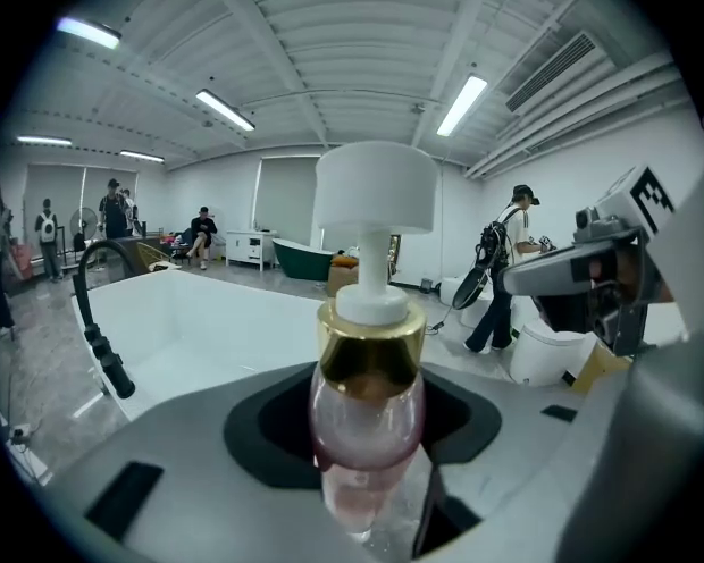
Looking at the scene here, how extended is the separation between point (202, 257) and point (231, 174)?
6.891 ft

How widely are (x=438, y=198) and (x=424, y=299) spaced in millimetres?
2037

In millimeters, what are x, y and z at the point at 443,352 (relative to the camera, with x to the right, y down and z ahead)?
(887, 701, 1478)

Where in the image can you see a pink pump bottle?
[367,422]

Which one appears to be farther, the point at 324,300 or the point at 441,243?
the point at 441,243

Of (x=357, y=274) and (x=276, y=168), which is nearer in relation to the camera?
(x=357, y=274)

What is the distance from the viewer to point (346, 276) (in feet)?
7.56

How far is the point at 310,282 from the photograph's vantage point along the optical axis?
3012 millimetres

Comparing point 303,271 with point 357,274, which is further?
point 303,271

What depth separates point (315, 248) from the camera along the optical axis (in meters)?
3.48

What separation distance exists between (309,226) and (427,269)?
8.596 ft

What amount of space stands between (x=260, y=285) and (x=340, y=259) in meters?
1.33

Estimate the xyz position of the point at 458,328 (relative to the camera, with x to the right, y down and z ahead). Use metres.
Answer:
(1.369, 0.618, 1.953)

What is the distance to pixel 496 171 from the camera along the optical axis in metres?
2.13

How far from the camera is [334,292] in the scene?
7.913 feet

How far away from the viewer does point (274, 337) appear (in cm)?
79.9

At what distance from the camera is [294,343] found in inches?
31.06

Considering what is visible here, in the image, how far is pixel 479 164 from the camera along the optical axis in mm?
2090
